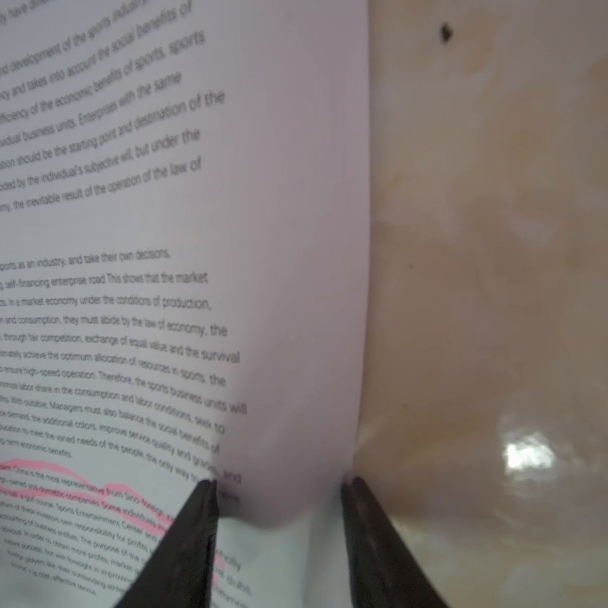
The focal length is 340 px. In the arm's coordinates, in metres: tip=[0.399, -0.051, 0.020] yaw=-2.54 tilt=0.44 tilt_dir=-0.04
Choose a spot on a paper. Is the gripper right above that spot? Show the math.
Paper: pixel (110, 264)
Going straight down, the gripper lands at: (278, 489)
Offset right in the image ≈ -0.056 m
Offset up in the image ≈ 0.058 m
Image right, in the arm's axes = (cos(yaw), sin(yaw)) = (cos(-2.54), sin(-2.54)) = (-0.824, -0.566)
Image up, in the arm's axes = (-sin(yaw), cos(yaw)) = (0.566, -0.824)
Move = offset right × image right + offset up × image up = -0.056 × (-0.824, -0.566) + 0.058 × (0.566, -0.824) = (0.079, -0.016) m
New position = tip + move = (0.399, -0.051) + (0.079, -0.016) = (0.478, -0.067) m
Length of the move = √(0.079² + (-0.016)²) = 0.081 m
Lined up (within 0.02 m)? 0.081 ≥ 0.02, so no
